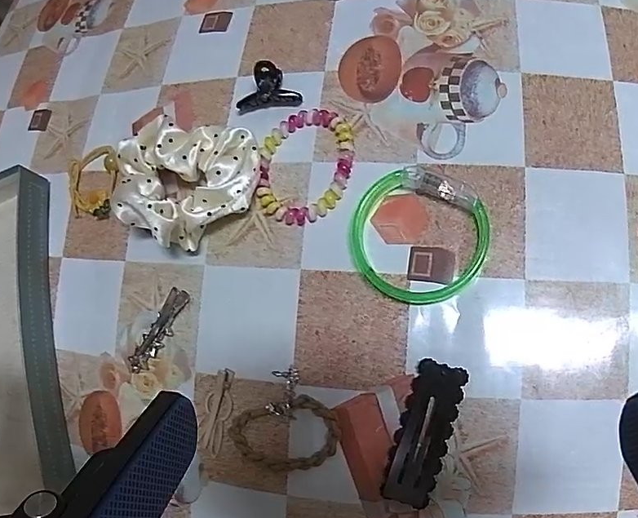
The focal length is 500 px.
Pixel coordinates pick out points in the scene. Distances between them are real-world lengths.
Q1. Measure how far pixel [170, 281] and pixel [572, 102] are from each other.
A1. 11.0 inches

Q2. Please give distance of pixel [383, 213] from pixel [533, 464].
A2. 6.6 inches

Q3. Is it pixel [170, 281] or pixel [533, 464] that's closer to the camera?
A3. pixel [533, 464]

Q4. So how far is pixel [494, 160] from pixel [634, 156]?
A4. 3.5 inches

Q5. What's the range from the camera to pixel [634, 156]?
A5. 10.1 inches

